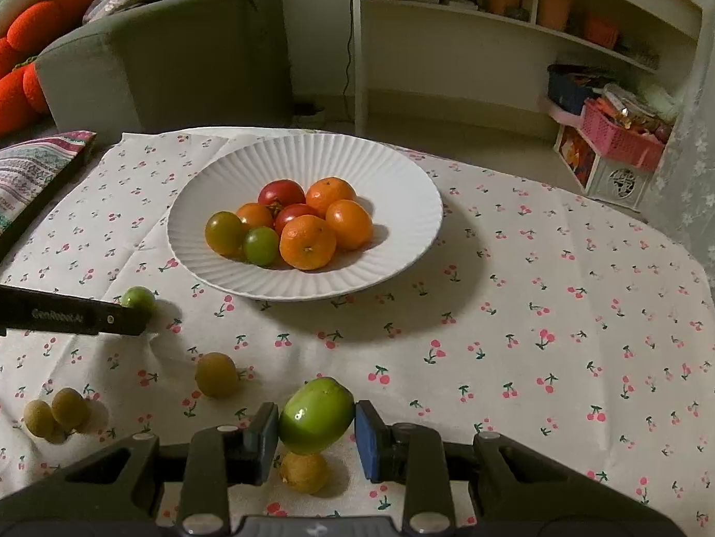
Going by the photo, to move the cherry-print cloth at pixel (552, 322) to where the white ribbed plate at pixel (403, 203) is, would you go right or left?
Left
If the robot picked up the light green fruit at pixel (317, 415) and set it down at the cherry-print cloth at pixel (552, 322), would the object move farther from the camera or closer to the camera?
Farther
Which side of the image would the cherry-print cloth at pixel (552, 322) move toward on its way to the tan fruit at pixel (306, 474), the left or the right?
Left
Is the light green fruit at pixel (317, 415) narrow enough for fingers limited to a 40 millimetres opening?
Yes
which way does the cherry-print cloth at pixel (552, 322) move in the image to get to the white ribbed plate at pixel (403, 203), up or down?
Up
